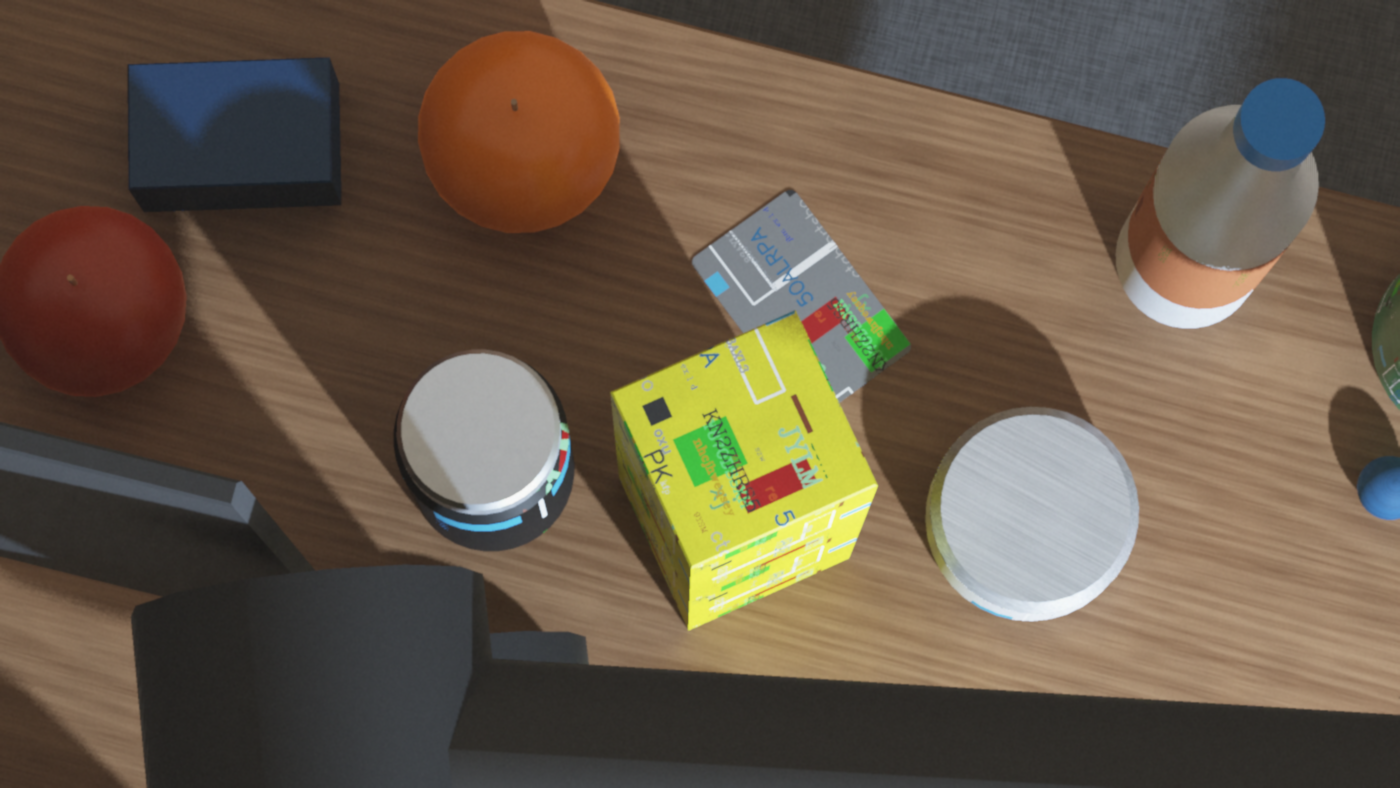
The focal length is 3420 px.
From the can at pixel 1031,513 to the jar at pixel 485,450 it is 0.23m.
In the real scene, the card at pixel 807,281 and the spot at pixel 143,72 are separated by 0.29m, point to point.
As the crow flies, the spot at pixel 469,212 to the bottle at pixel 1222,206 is 0.31m.
